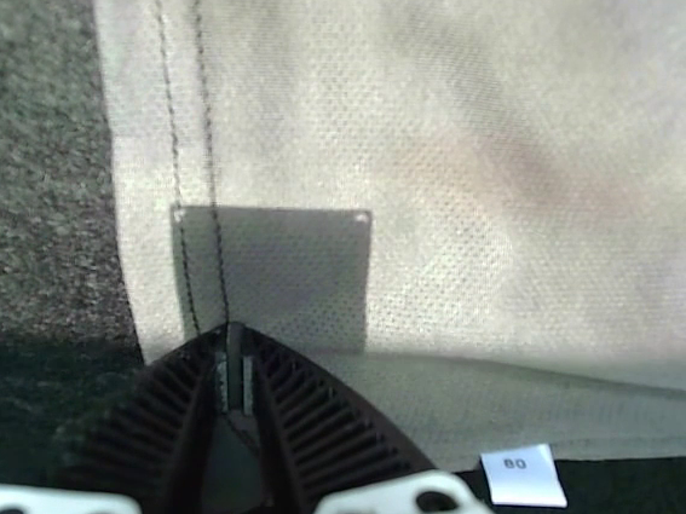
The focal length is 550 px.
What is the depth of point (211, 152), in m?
0.112
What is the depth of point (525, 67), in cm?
11.7
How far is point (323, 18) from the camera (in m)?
0.109
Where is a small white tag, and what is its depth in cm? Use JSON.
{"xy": [520, 473], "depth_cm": 14.1}
